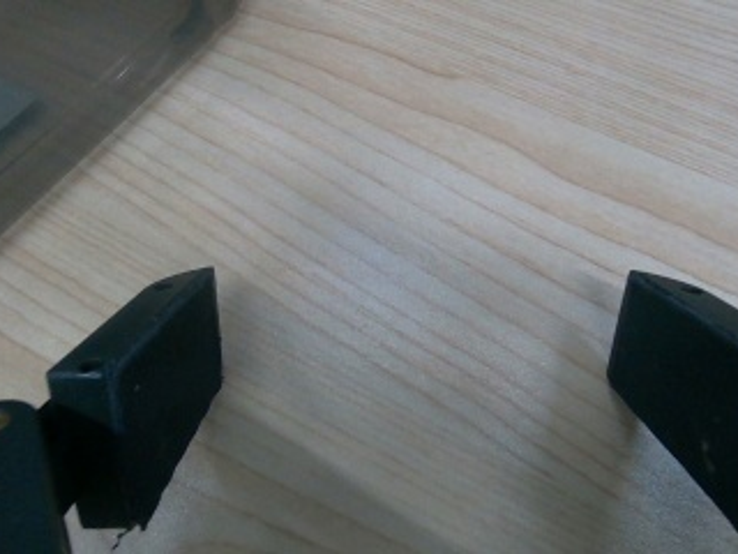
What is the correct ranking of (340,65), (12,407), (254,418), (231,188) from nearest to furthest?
1. (12,407)
2. (254,418)
3. (231,188)
4. (340,65)

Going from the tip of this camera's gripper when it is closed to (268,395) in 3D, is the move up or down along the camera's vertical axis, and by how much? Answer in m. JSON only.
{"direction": "down", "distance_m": 0.017}

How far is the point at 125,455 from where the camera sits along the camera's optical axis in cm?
6.1

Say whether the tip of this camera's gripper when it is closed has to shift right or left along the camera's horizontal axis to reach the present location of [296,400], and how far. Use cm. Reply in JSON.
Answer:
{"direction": "left", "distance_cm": 2.2}

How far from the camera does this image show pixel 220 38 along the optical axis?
0.15 meters

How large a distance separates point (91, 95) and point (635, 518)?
0.16 metres

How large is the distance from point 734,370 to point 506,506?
0.04m

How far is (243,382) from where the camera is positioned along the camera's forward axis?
0.10 m

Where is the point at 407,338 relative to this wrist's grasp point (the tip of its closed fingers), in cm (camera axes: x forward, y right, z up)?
(-0.7, 0.0, -0.6)

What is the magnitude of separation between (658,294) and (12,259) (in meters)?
0.13

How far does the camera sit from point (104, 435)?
60 millimetres

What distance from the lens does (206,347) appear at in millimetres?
84

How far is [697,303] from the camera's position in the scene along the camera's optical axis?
7.5 centimetres

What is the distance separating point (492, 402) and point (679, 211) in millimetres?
68

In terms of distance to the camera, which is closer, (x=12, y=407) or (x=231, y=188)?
(x=12, y=407)

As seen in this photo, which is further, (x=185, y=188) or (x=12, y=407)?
(x=185, y=188)

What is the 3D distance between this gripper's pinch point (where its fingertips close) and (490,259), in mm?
22

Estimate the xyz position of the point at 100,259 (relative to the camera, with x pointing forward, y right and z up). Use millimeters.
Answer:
(114, -62, 4)

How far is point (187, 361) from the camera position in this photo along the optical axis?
0.08 m

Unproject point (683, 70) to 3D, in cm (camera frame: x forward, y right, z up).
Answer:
(14.3, 9.0, 5.9)

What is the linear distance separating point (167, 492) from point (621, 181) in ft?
0.40

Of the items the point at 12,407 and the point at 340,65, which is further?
the point at 340,65

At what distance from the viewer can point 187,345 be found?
0.08 meters

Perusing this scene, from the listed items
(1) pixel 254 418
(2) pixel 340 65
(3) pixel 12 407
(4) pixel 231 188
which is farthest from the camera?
(2) pixel 340 65

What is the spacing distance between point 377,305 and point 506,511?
1.83 inches

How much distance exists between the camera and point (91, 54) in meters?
0.15

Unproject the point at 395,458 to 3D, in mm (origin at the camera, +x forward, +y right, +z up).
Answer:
(94, 5, -34)
